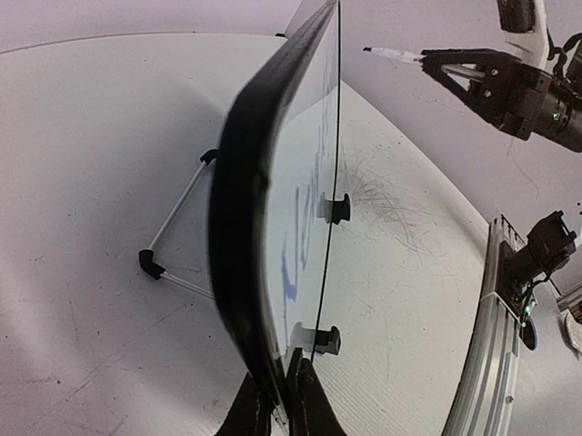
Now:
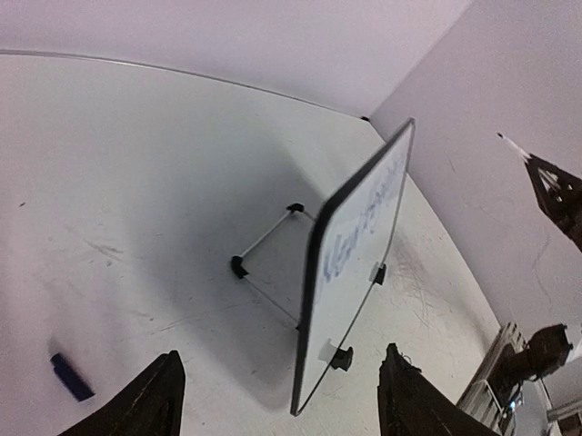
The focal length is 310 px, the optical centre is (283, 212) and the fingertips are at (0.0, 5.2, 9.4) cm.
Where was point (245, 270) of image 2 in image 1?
[159, 265]
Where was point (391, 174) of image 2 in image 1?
[327, 78]
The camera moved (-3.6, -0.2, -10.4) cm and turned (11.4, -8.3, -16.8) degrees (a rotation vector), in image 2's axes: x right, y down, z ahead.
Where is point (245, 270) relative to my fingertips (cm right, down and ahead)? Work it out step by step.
Match in image 1: (159, 265)
Lens distortion: too large to triangulate
Depth ~ 33.0 cm
Right of the camera = (x - centre x) * depth / focal length = (245 - 283) * 33.0 / 310 = -4.0 cm
Down from the camera = (y - centre y) * depth / focal length = (270 - 212) * 33.0 / 310 = 6.2 cm
Offset = (right, down, depth) - fingertips = (-4.0, 6.2, 33.0) - (0.0, 5.2, 9.4) = (-4.0, 1.0, 23.6) cm
Is that point where the fingertips would close? no
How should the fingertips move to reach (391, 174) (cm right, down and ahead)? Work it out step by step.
Match in image 1: (327, 78)
Lens distortion: too large to triangulate
Depth ~ 27.3 cm
Right of the camera ~ 10.0 cm
Down from the camera ~ -3.5 cm
Offset = (right, down, depth) - fingertips = (10.0, -3.5, 27.3) - (0.0, 5.2, 9.4) = (10.0, -8.7, 17.9) cm
Is that point where the fingertips would close? no
